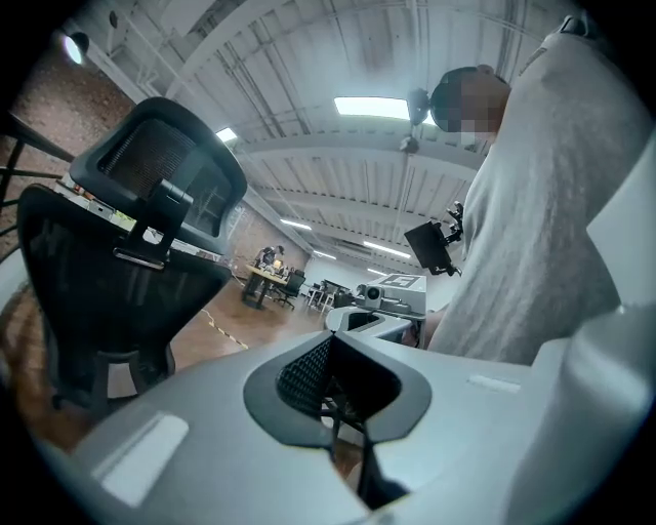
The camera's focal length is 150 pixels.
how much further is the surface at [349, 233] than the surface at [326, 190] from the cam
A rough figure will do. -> 160cm.
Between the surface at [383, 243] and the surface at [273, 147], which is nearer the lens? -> The surface at [273, 147].
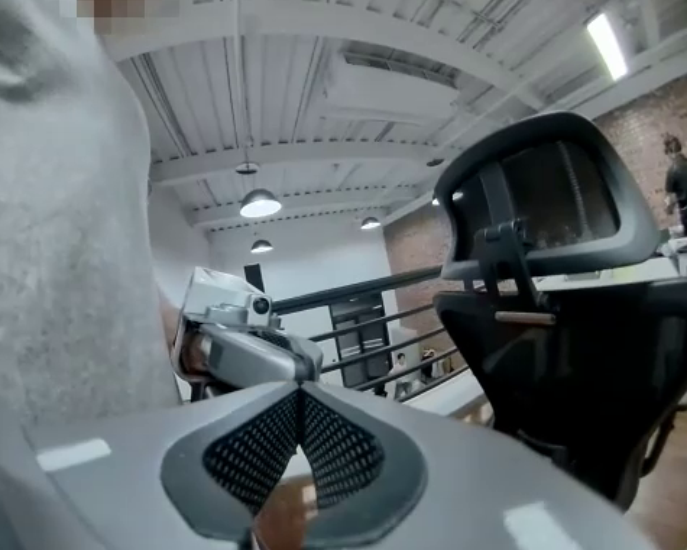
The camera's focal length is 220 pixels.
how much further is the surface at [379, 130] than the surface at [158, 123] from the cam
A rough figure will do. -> 147cm.
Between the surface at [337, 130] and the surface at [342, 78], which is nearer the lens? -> The surface at [342, 78].
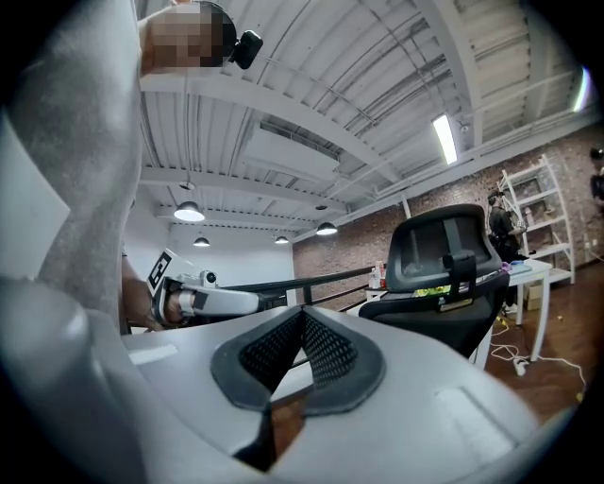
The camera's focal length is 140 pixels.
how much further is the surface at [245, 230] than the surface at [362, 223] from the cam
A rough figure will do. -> 157cm.
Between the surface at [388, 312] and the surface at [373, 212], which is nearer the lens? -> The surface at [388, 312].
